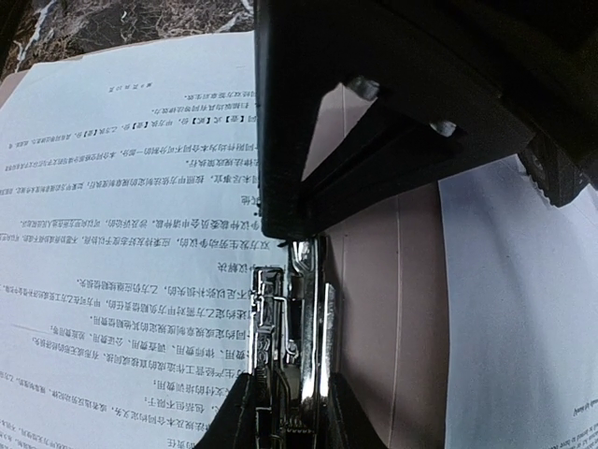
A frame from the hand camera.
Should the gripper move down or up in the image to stay away from the metal clip?
[A] down
[B] up
A
Moving forward 4 centimeters, would the gripper's fingertips go farther than the metal clip?
[A] Yes
[B] No
A
